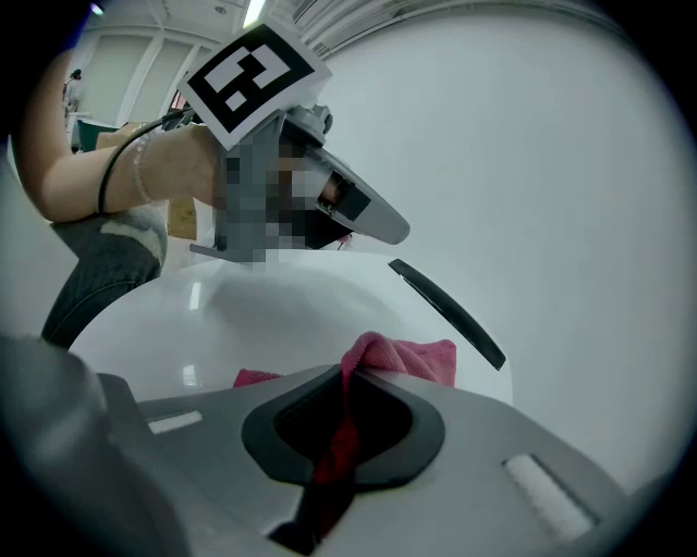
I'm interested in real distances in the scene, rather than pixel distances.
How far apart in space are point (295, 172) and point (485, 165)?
2.074 ft

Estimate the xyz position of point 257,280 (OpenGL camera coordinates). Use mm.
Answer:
(-103, 0, -173)

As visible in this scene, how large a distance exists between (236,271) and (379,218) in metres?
0.162

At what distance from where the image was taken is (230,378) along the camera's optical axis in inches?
3.59

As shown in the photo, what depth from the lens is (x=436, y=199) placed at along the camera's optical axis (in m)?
0.492

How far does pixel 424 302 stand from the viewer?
10.91 inches

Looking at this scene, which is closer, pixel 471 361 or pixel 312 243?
pixel 312 243

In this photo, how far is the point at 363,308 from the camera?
0.692 ft

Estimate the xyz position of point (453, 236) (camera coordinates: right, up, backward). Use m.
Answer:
(0.332, 0.137, -0.456)

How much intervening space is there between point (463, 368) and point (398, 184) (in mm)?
655

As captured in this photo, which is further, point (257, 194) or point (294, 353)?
point (294, 353)

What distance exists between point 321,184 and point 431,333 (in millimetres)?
233

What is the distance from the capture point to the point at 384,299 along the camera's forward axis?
24.4 centimetres

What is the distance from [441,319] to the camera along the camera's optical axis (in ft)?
0.841

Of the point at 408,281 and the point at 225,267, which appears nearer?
the point at 225,267

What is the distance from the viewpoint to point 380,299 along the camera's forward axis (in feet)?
0.789

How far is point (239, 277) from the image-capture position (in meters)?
0.162

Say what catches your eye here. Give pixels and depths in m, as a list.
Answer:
- pink cloth (405, 354): 0.109 m
- white lid (271, 314): 0.149 m
